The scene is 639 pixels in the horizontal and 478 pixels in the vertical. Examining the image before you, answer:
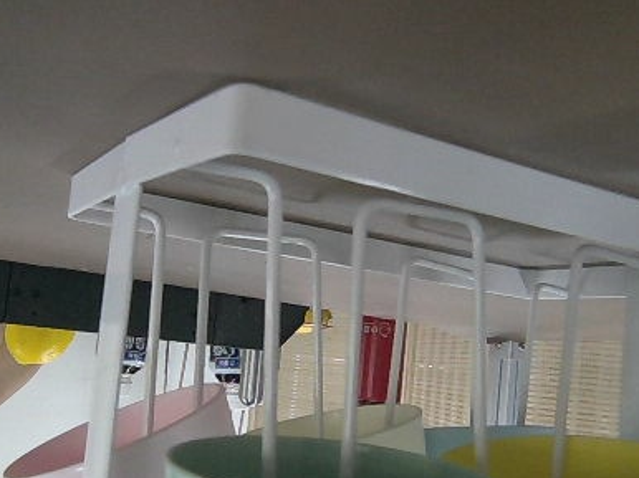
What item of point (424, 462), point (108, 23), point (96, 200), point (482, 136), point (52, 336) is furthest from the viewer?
point (52, 336)

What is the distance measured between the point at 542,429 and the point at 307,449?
13.4cm

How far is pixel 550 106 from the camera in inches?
6.07

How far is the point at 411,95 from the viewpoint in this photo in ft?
0.504

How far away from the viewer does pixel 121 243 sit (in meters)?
0.201

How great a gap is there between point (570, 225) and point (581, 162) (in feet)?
0.066

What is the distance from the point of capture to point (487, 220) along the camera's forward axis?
26.9 centimetres

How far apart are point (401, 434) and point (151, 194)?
12.2cm

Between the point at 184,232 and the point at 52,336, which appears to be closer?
the point at 184,232

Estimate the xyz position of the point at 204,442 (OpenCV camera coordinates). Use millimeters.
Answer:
(-28, 50, 186)

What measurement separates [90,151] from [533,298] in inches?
8.42

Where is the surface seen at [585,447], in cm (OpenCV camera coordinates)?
(8.2, 6.4, 23.6)

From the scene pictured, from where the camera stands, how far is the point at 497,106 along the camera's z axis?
0.157 metres

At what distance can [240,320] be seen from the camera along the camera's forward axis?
0.704 m

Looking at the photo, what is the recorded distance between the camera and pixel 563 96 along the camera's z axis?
148 mm

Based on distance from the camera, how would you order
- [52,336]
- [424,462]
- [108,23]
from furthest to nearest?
[52,336] → [424,462] → [108,23]

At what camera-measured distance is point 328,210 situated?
27.6cm

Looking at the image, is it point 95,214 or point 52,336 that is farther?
point 52,336

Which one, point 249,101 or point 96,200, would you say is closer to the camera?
point 249,101

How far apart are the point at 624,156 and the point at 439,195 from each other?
0.044m

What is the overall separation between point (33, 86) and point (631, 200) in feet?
0.515

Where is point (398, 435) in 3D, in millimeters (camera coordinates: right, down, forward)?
(27, 67, 261)

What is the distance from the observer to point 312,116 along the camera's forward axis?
0.161 meters
